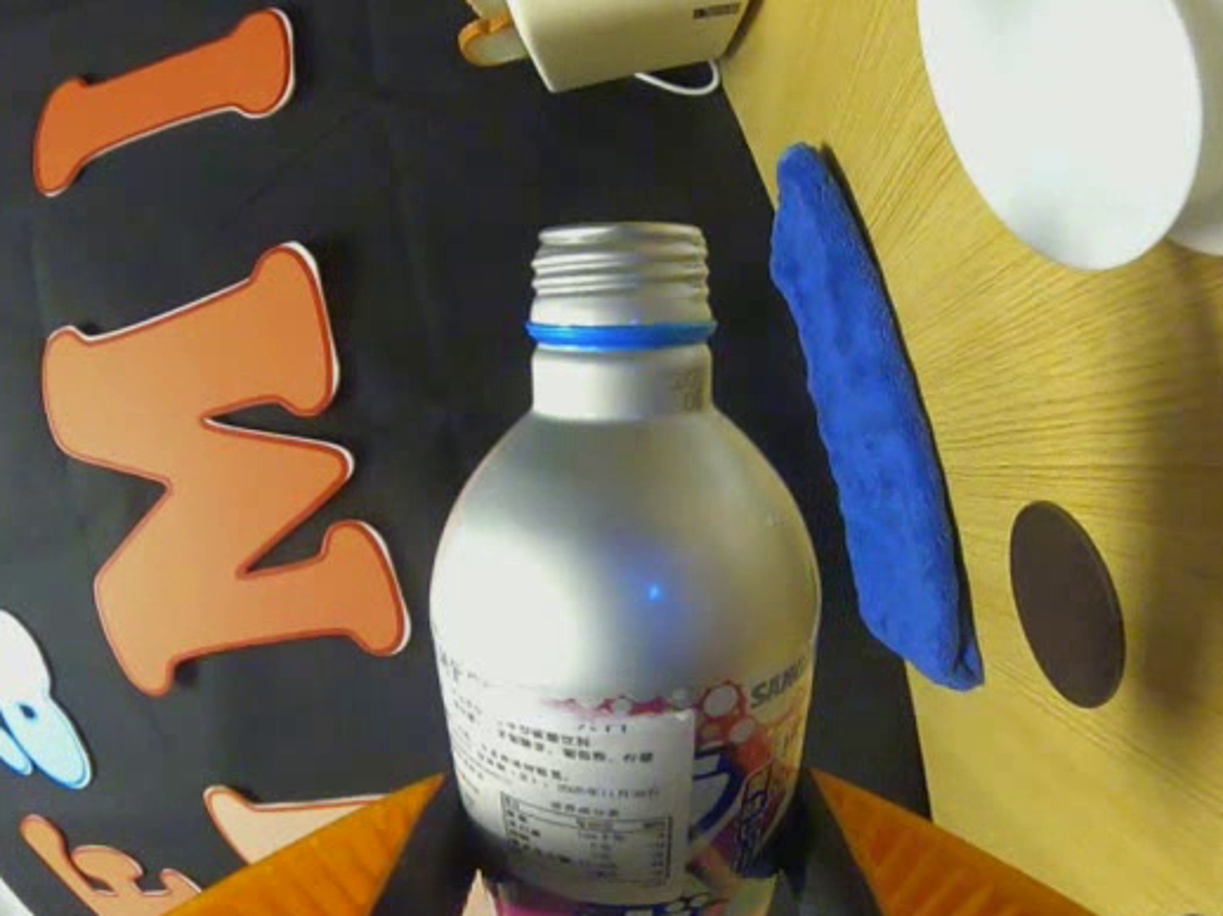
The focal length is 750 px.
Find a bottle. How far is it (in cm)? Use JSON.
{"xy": [622, 591], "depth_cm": 9.6}
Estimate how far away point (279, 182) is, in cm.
56.2
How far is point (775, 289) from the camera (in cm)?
57.4
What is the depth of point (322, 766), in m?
0.60
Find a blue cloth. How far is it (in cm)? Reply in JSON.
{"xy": [893, 501], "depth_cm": 41.6}
